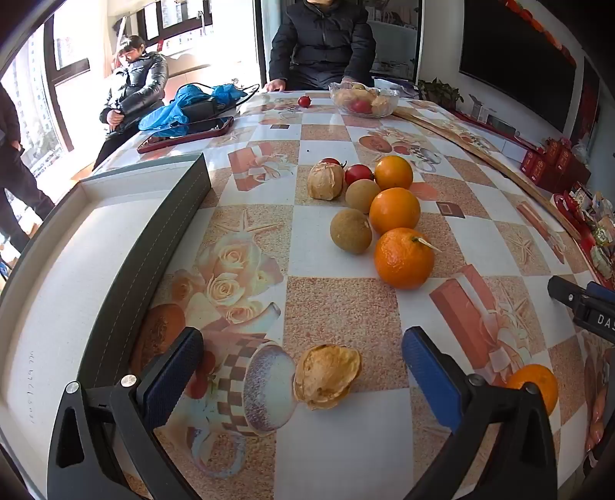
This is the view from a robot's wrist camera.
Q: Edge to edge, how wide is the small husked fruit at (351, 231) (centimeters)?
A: About 2.2 centimetres.
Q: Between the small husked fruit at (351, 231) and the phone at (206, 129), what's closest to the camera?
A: The small husked fruit.
